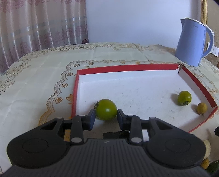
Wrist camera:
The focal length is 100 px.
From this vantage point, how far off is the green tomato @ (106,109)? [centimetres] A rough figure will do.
I'd estimate 14 cm.

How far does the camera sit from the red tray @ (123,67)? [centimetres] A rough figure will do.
The red tray @ (123,67) sits about 24 cm away.

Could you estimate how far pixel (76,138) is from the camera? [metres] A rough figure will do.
That's 0.06 m.

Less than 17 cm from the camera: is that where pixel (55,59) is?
No

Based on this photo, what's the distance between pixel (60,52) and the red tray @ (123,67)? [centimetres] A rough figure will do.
Estimated: 33 cm.

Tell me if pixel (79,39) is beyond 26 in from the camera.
Yes

